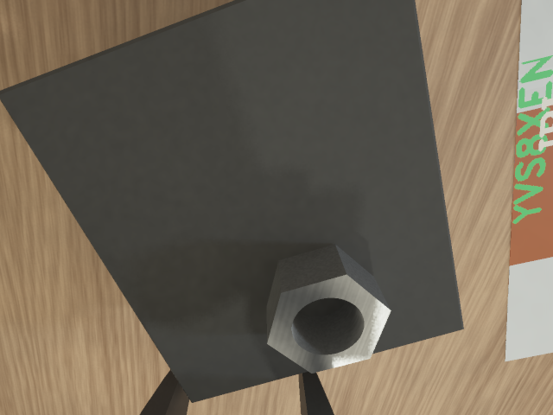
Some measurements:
1. For this image, is the box located at x=251, y=173 less than 0.05 m away from the camera? Write 1 for yes and 0 for no.
0
2. For this image, is the nut located at x=334, y=328 less than 0.2 m away from the camera? Write 1 for yes and 0 for no.
1
3. For this image, is the point at x=464, y=0 less than 0.05 m away from the camera? Write 1 for yes and 0 for no.
0
4. For this image, is the point at x=69, y=296 less than 0.29 m away from the camera? Write 1 for yes and 0 for no.
1
5. For this image, is the point at x=50, y=11 less than 0.05 m away from the camera? Write 1 for yes and 0 for no.
0
6. For this image, is the point at x=439, y=39 less than 0.09 m away from the camera? Write 1 for yes and 0 for no.
0
7. Please compare the point at x=404, y=18 and the point at x=469, y=374 and say which is nearer to the camera.
the point at x=404, y=18
